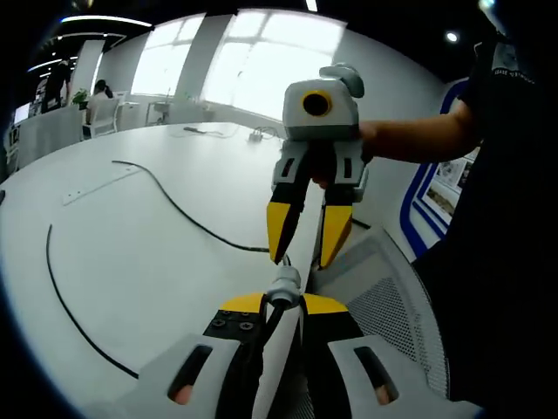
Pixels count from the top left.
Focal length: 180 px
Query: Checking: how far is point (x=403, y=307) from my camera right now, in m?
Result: The depth is 0.173 m.
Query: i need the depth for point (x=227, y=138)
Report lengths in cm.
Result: I'd say 116.7 cm.
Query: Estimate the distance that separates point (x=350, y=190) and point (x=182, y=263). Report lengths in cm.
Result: Around 27.7 cm, point to point.
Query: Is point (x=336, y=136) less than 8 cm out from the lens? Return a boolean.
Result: false
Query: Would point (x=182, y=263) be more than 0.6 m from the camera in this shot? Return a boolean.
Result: false
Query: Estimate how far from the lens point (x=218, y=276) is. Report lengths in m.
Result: The depth is 0.279 m.
